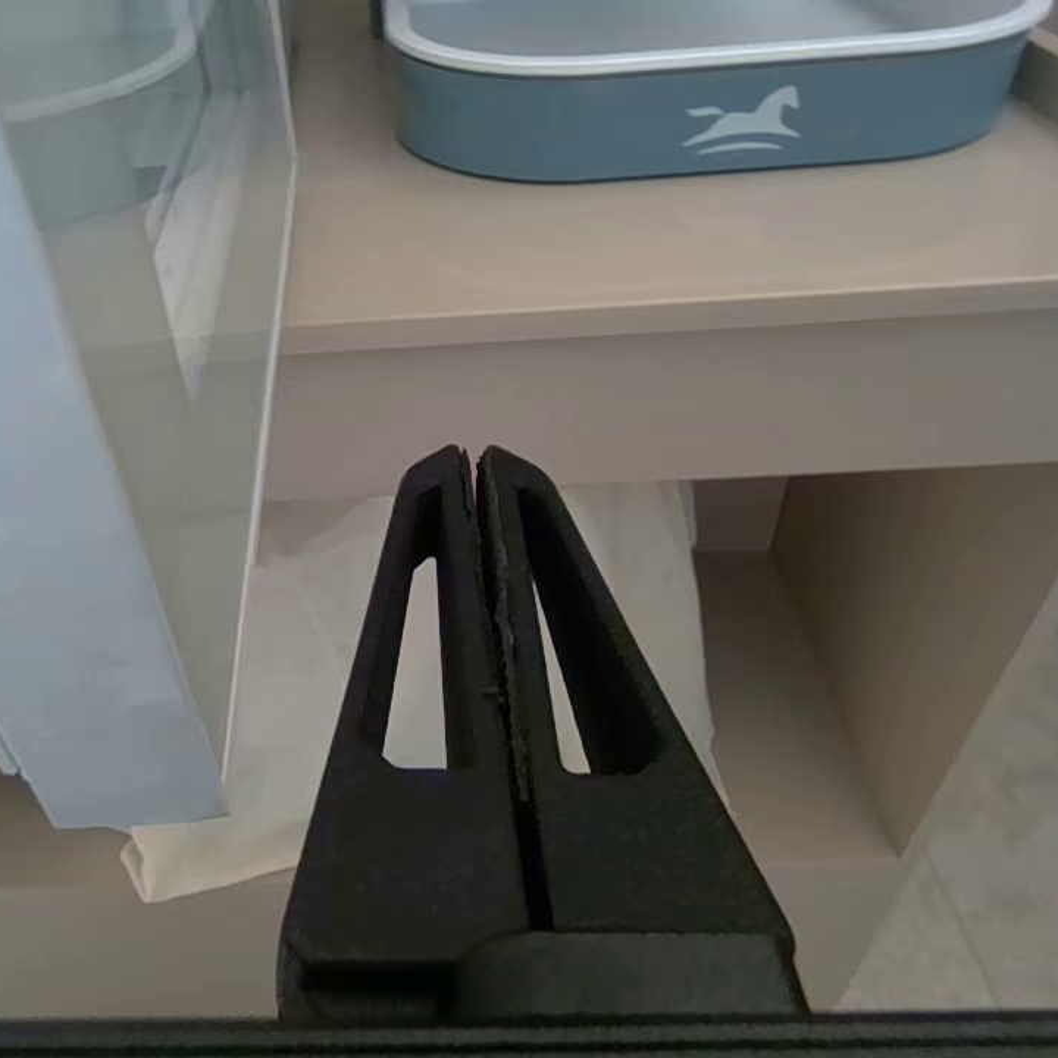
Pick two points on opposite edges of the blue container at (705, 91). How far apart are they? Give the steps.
Real span ≈ 30.9 cm
Edges: (401, 91), (1008, 91)
Apparent span = 1008 − 401 = 607 px
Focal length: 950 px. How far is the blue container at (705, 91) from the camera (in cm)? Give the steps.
Depth = focal length × real span / apparent span = 950 × 30.9 / 607 = 48.4 cm
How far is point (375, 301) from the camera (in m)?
0.413
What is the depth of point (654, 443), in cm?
45.0
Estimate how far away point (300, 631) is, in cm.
66.8
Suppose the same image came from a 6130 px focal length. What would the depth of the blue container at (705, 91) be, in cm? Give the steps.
Depth = focal length × real span / apparent span = 6130 × 30.9 / 607 = 312.1 cm
